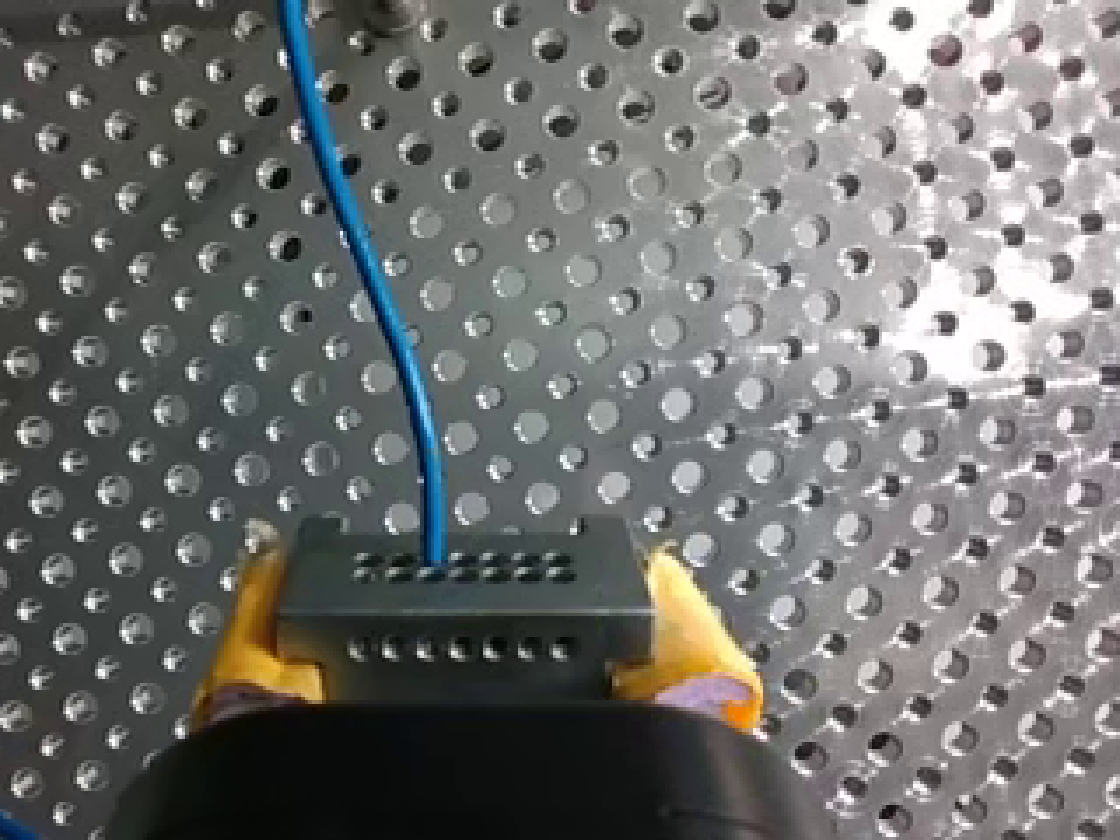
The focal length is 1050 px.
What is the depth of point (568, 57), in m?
0.284
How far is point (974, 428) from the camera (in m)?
0.281
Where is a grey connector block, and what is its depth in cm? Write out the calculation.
Position in the image: (505, 624)
Endpoints: (278, 610), (649, 610)
Size in the image = 649 − 278 = 371 px
Real size ≈ 4.1 cm
Distance from the camera = focal length × real size ÷ size in the image = 1050 × 4.1 ÷ 371 = 11.6 cm
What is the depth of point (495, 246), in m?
0.288
